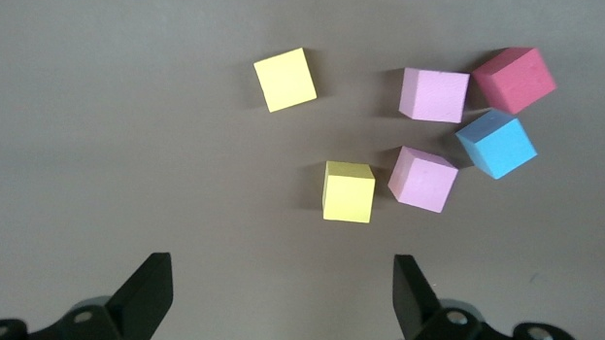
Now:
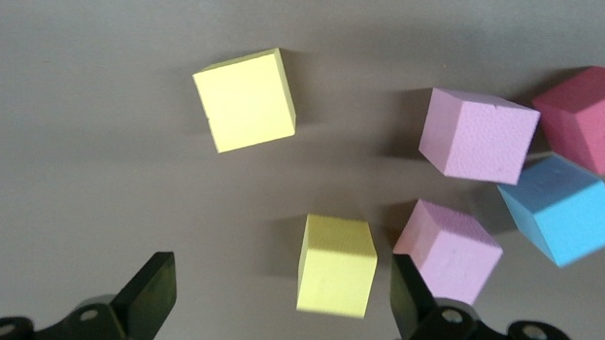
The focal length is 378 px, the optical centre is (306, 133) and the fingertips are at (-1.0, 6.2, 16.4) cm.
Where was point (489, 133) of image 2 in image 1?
[438, 90]
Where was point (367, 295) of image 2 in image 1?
[370, 207]
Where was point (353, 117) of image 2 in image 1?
[354, 89]
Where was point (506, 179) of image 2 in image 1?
[453, 119]
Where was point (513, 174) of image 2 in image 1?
[457, 116]
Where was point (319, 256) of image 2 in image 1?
[337, 180]
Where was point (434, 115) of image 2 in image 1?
[406, 84]
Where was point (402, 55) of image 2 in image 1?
[383, 48]
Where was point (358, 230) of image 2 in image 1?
[362, 167]
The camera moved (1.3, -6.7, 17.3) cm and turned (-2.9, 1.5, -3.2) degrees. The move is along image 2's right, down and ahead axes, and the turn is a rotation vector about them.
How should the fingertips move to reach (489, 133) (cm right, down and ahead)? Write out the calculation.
In image 1: (438, 90)
Lens distortion: small
With the camera's turn undone = (438, 90) rotated by (2.9, -1.5, 3.2) degrees = (431, 78)
Shift in x = 431 - 489 = -58 px
Pixels from centre = 431 - 306 = 125 px
Depth = (focal length * move right - pixels from centre * move ahead) / shift = (378 * 1.3 - 125 * 17.3) / (-58) = (491.4 - 2162.5) / (-58) = -1671.1 / (-58) = 28.8 cm
Right of the camera ≈ 14.1 cm
Down from the camera ≈ 0.0 cm
Offset = (right, down, depth) - fingertips = (14.1, 0.0, 28.8) - (-1.0, 6.2, 16.4) = (15.1, -6.2, 12.4) cm
If I closed now, would that point be between the fingertips? no
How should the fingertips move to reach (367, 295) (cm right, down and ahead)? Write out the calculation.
In image 1: (370, 207)
Lens distortion: small
With the camera's turn undone = (370, 207) rotated by (2.9, -1.5, 3.2) degrees = (356, 190)
Shift in y = 190 - 295 = -105 px
Pixels from centre = 190 - 133 = 57 px
Depth = (focal length * move down - pixels from centre * move ahead) / shift = (378 * (-6.7) - 57 * 17.3) / (-105) = (-2532.6 - 986.1) / (-105) = -3518.7 / (-105) = 33.5 cm
Right of the camera ≈ 5.5 cm
Down from the camera ≈ 14.5 cm
Offset = (right, down, depth) - fingertips = (5.5, 14.5, 33.5) - (-1.0, 6.2, 16.4) = (6.5, 8.3, 17.1) cm
If I closed now, would that point be between the fingertips? no
